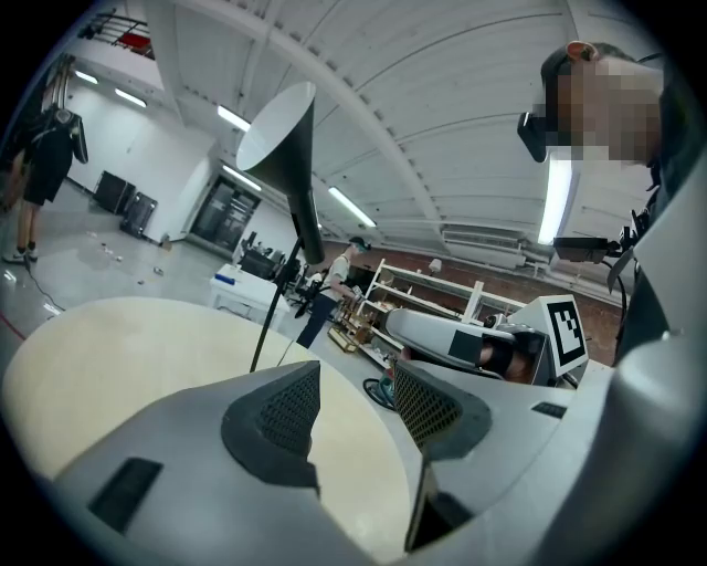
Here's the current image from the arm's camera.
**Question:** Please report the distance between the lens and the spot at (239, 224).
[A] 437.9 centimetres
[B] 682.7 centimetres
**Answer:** A

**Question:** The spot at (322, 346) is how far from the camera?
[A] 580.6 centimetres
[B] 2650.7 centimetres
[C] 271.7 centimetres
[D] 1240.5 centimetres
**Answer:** C

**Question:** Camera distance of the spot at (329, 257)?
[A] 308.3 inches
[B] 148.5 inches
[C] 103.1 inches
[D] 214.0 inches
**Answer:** D

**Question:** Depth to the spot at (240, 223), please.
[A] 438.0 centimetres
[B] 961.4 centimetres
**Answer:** A

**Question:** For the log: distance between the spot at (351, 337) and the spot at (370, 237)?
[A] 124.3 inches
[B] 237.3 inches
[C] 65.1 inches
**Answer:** A

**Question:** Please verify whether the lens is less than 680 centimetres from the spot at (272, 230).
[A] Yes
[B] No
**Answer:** A

